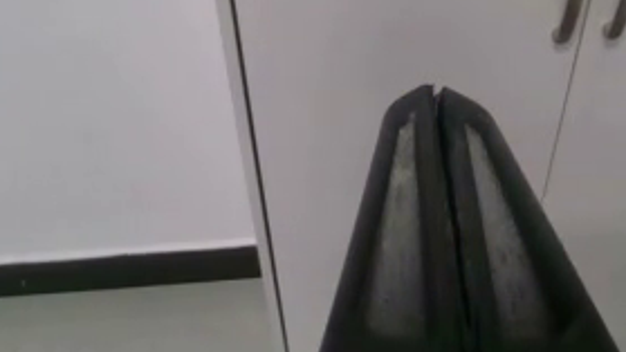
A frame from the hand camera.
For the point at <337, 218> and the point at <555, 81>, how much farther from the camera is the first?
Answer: My estimate is 3.5 inches.
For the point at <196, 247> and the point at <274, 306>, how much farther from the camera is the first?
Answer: My estimate is 14.6 inches.
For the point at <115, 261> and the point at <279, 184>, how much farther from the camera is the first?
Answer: My estimate is 19.1 inches.
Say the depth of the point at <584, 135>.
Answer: Around 22.6 inches.
